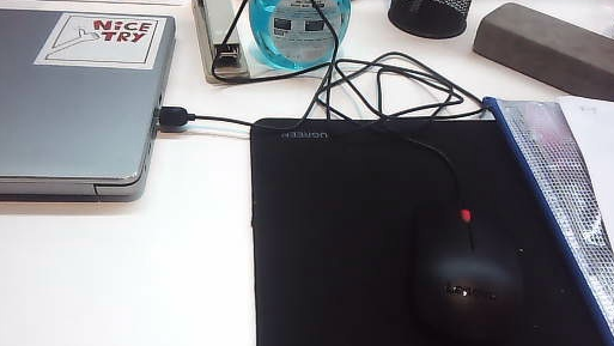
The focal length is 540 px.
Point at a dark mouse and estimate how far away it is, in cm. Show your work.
Pixel: (467, 284)
Edge pixels: (414, 275), (521, 275)
Size in pixels = 521 - 414 = 107 px
Actual size ~ 5.9 cm
Depth = focal length * actual size / size in pixels = 540 * 5.9 / 107 = 29.8 cm
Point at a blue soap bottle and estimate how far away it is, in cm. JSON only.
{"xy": [295, 38], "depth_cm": 47.0}
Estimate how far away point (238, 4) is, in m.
0.580
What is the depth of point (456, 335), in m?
0.293
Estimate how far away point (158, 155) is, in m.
0.396
